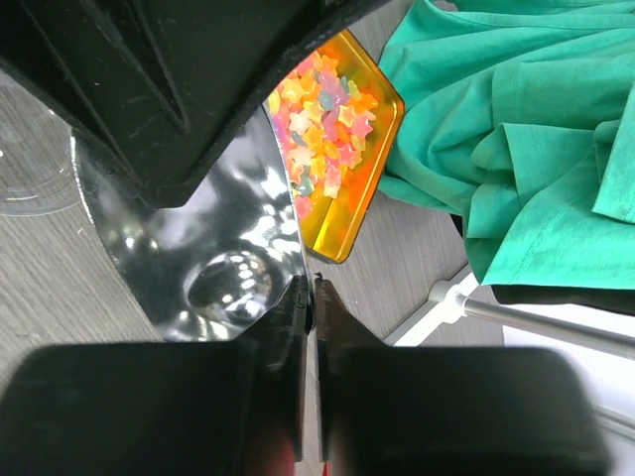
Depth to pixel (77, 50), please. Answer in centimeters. 7.7 cm
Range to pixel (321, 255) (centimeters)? 32.2 cm
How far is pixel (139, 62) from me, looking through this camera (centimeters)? 7.5 cm
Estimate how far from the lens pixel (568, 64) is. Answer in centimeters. 29.0 cm
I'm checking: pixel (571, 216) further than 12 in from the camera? no
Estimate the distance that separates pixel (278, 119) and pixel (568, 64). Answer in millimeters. 226 mm
